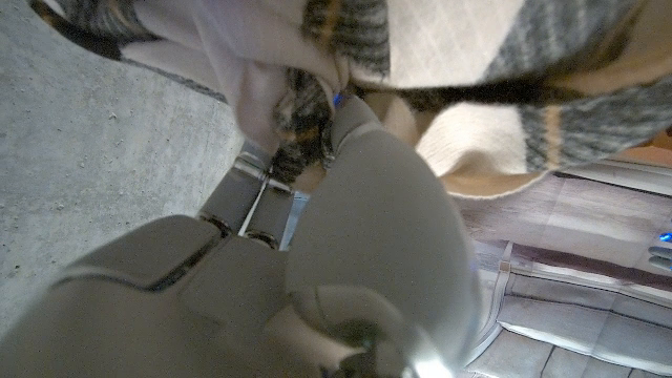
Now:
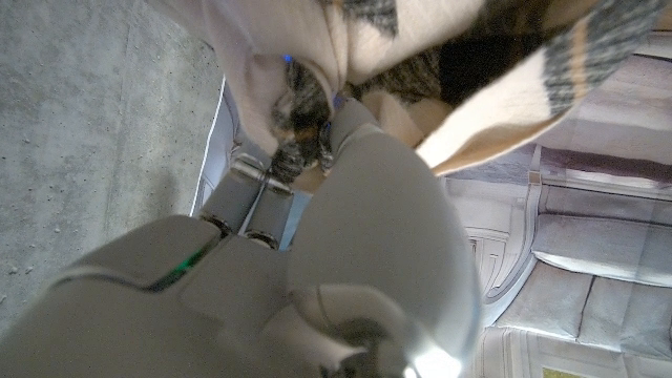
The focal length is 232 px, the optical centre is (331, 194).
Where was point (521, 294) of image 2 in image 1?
[488, 350]
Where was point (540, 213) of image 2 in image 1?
[506, 294]
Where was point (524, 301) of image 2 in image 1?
[491, 356]
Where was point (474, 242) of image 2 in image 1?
hidden
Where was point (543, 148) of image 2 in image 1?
[514, 244]
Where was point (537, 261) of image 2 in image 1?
[502, 329]
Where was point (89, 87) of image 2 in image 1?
[186, 183]
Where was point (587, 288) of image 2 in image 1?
[547, 354]
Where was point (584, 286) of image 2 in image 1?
[545, 352]
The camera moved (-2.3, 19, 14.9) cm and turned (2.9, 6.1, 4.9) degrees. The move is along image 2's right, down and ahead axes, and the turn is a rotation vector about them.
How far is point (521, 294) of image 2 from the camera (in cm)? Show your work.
Same point in image 1: (488, 350)
Lens distortion: small, but non-square pixels can throw off triangulation
Depth ≈ 51.2 cm
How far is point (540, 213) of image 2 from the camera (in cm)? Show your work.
Same point in image 1: (506, 294)
Lens distortion: small, but non-square pixels can throw off triangulation
Depth ≈ 45.9 cm
